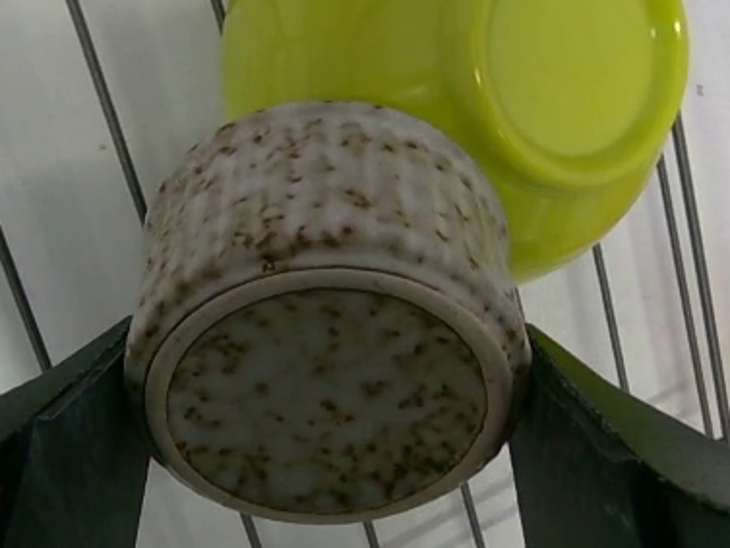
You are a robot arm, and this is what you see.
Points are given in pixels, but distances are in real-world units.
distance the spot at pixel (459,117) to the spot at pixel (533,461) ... 2.2 in
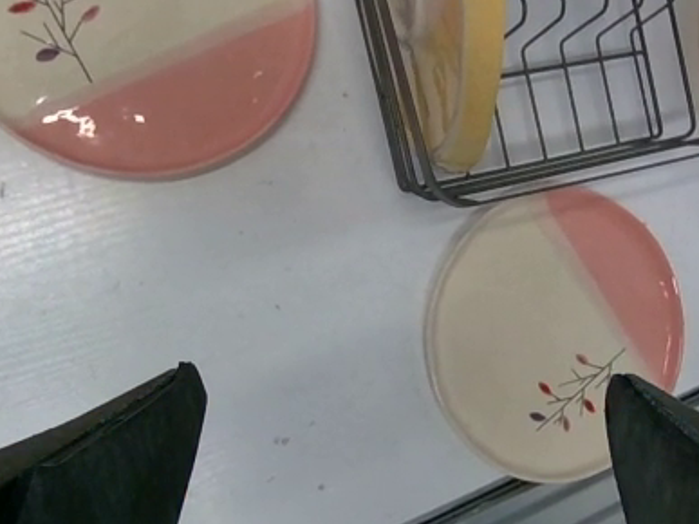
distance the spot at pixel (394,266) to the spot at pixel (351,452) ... 4.9 in
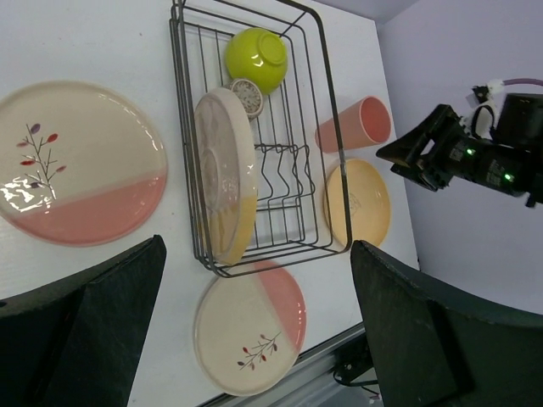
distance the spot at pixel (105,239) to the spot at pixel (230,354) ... 10.0 in
